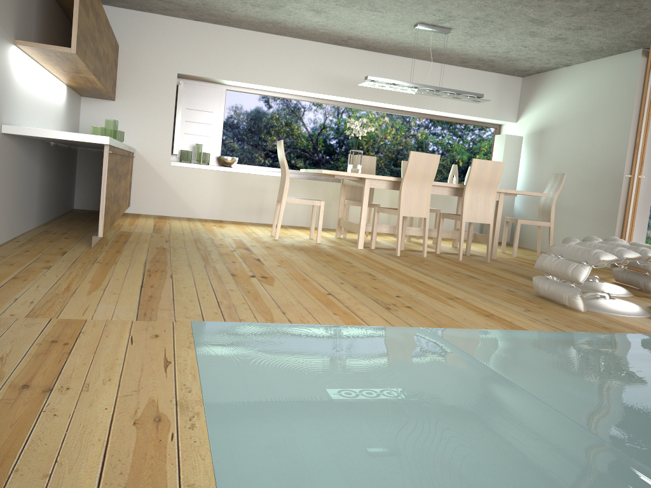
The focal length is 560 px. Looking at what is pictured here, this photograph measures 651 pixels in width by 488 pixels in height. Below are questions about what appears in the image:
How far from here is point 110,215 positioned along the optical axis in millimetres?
4502

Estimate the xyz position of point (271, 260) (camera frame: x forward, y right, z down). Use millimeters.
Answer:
(4364, -416, 256)

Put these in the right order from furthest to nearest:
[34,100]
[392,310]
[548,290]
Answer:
1. [34,100]
2. [548,290]
3. [392,310]

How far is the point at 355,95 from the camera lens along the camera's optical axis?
764 centimetres

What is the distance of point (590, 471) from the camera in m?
1.42

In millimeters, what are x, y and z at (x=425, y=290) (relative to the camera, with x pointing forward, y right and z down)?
(3729, 663, 421)

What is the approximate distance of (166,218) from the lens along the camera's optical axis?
266 inches

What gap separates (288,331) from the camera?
7.90 feet

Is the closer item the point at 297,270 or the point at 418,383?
the point at 418,383

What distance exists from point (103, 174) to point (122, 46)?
11.3 ft

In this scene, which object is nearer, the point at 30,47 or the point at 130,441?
the point at 130,441

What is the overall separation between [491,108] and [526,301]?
16.8 ft

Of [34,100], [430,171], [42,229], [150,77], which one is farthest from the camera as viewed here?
[150,77]

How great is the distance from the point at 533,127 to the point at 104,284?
6687 mm

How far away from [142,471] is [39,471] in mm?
205

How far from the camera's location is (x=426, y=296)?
139 inches

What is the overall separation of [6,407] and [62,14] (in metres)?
4.83

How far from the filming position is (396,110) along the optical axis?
8.24 m

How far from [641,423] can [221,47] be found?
21.2ft

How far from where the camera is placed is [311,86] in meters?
7.46

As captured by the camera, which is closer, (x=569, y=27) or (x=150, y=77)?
(x=569, y=27)

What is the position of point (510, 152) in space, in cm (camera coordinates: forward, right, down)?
(789, 259, -104)

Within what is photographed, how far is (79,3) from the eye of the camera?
3855 mm
